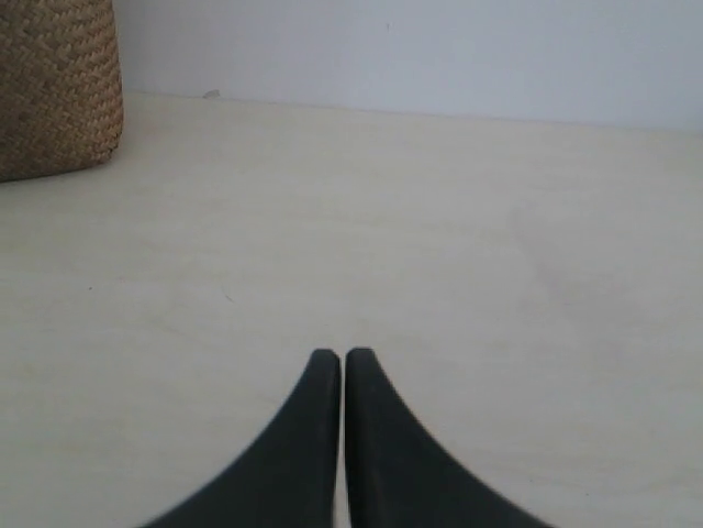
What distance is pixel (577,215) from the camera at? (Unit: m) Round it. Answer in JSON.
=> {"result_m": 0.50}
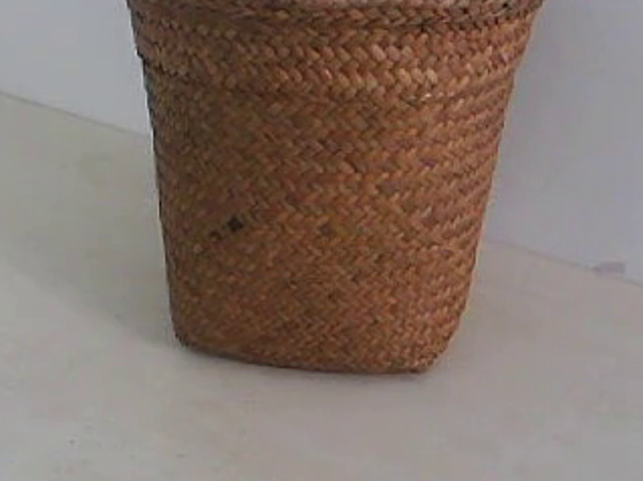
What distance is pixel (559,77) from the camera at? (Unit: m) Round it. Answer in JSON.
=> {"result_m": 0.69}
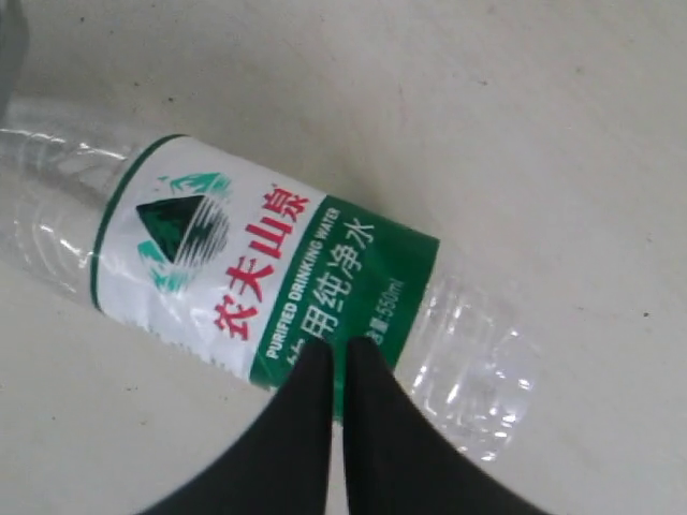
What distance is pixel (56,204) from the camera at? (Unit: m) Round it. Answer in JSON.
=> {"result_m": 0.21}
